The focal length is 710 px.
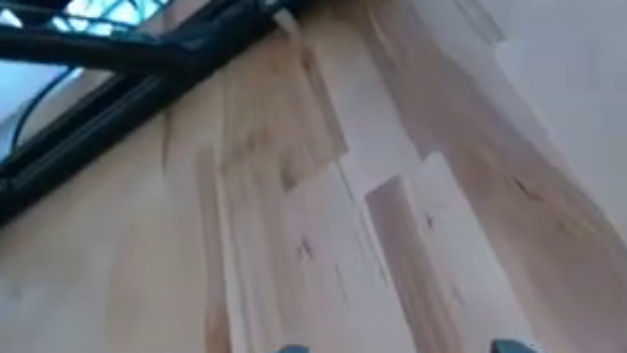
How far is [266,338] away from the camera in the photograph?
1.083 ft

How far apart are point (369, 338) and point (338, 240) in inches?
2.55

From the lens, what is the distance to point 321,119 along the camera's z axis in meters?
0.423

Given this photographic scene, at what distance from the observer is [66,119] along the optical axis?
60.1 centimetres

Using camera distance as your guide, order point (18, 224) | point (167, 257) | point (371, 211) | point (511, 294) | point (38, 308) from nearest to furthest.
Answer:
point (511, 294) < point (371, 211) < point (167, 257) < point (38, 308) < point (18, 224)

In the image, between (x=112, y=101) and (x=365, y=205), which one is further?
(x=112, y=101)

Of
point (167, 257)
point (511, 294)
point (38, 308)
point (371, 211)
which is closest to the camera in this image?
point (511, 294)

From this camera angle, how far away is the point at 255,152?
0.442m

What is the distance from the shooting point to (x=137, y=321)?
40.0 centimetres

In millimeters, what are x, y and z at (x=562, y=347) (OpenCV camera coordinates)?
(87, 60, 242)

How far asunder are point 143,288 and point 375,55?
0.194m

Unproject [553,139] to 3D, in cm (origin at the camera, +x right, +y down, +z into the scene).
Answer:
(10.4, -1.6, 30.9)

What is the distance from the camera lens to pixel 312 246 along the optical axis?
354mm

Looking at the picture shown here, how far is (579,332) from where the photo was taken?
9.54 inches

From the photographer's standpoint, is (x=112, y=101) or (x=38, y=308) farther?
(x=112, y=101)

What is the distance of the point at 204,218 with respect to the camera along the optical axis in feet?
1.406

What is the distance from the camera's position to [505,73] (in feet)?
1.169

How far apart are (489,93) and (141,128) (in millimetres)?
303

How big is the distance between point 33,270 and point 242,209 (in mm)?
198

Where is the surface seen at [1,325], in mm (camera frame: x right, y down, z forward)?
(-216, 104, 490)

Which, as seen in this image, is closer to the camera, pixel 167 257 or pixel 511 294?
pixel 511 294

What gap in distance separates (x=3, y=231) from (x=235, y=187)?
26.7cm
